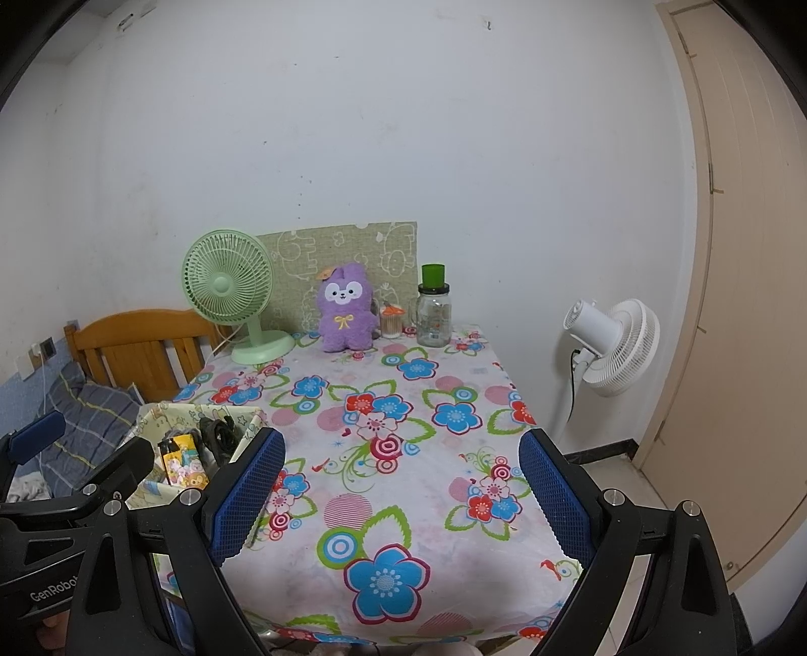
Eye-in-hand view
Before I do anything, I need to know how wide the purple plush toy at (348, 322) is. Use m. -> 0.125
which one closer to camera, the green desk fan at (228, 276) or the green lid at (433, 272)? -> green desk fan
